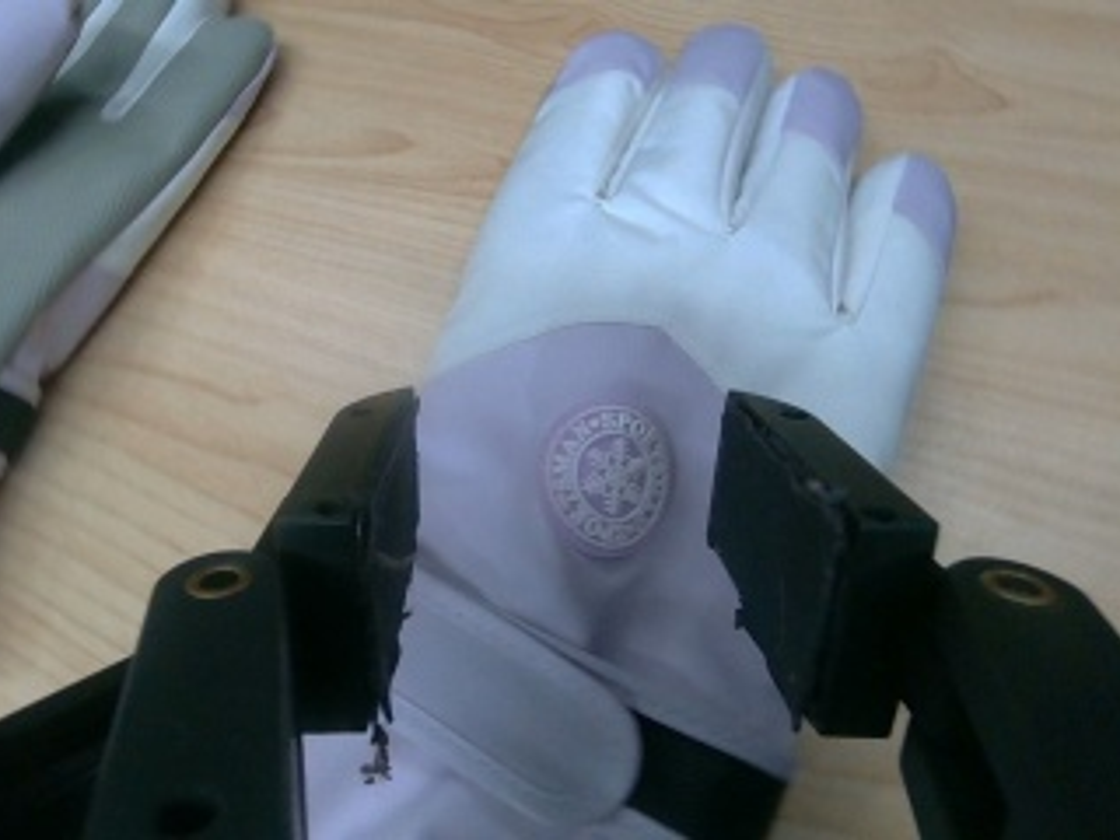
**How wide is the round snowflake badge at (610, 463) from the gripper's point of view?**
about 22 mm

